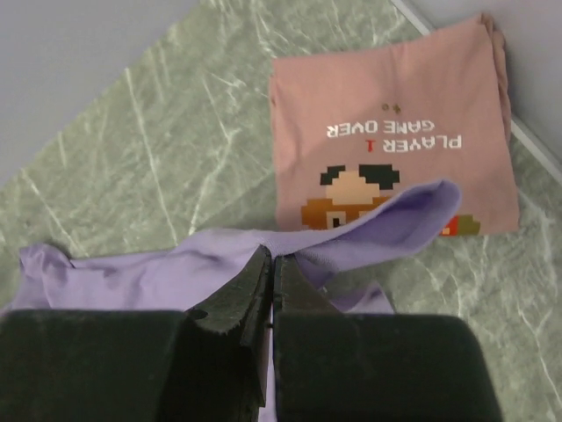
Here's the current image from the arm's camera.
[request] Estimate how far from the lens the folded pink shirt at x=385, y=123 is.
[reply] Roughly 36.4 centimetres.
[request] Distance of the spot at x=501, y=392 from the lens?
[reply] Roughly 34.0 centimetres.
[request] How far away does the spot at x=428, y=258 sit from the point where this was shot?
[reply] Roughly 37.0 centimetres.
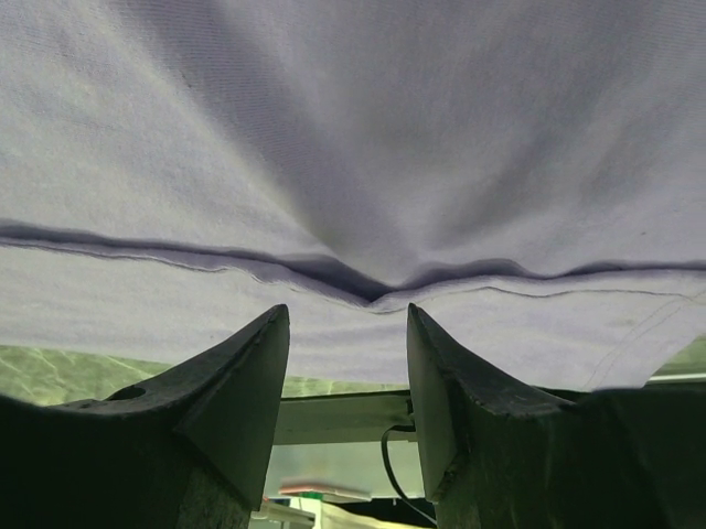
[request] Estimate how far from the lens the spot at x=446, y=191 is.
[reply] Roughly 13.8 centimetres.
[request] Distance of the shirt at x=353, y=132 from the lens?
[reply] Roughly 12.0 centimetres.
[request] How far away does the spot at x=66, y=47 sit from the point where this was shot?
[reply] Roughly 10.2 centimetres.
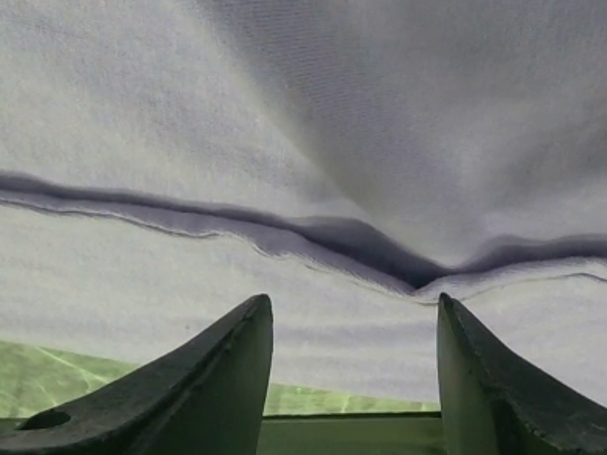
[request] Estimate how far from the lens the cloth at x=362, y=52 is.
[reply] Roughly 12.1 centimetres.
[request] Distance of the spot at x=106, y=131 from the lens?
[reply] Roughly 15.2 centimetres.
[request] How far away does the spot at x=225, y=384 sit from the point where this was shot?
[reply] Roughly 10.7 centimetres.
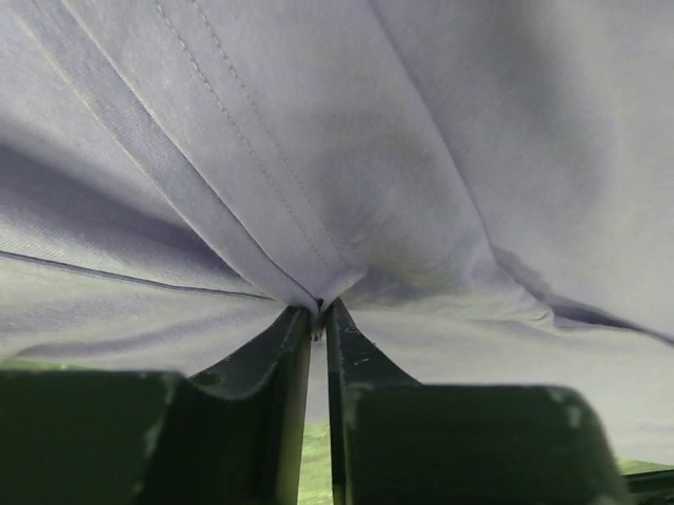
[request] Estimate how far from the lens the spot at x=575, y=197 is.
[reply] Roughly 14.1 centimetres.
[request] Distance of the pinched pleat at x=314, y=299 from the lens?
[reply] Roughly 14.9 centimetres.
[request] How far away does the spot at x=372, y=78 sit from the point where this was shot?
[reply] Roughly 10.4 centimetres.
